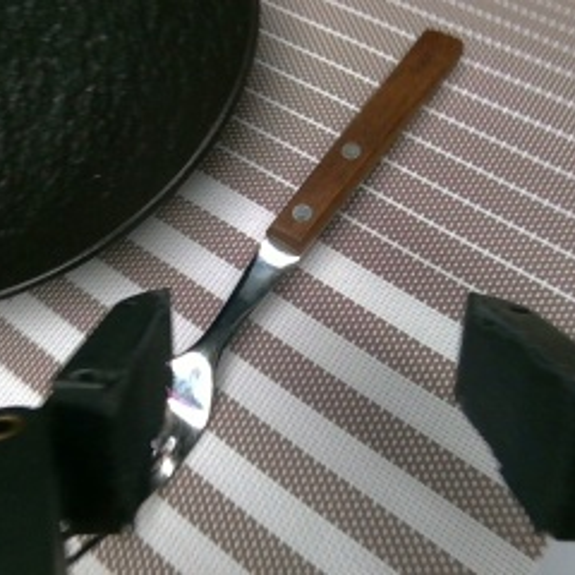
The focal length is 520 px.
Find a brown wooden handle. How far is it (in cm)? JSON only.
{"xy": [362, 144], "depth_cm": 16.8}
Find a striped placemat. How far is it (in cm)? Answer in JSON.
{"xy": [540, 200], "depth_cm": 16.6}
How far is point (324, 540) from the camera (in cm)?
14.0
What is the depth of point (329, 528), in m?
0.141
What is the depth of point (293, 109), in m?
0.188
